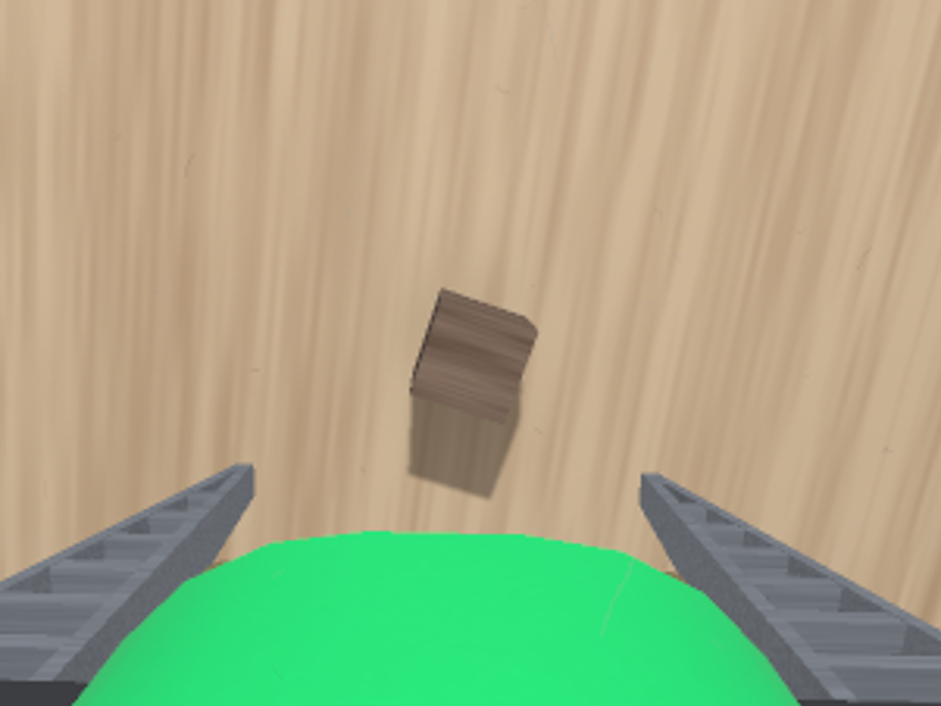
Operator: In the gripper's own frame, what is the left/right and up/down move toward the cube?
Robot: Right 5 millimeters, up 22 millimeters.
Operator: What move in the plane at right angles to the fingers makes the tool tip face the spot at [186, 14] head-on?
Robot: Left 56 millimeters, up 92 millimeters.
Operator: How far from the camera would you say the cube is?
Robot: 143 millimeters.
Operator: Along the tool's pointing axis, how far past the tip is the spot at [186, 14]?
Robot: 34 millimeters.
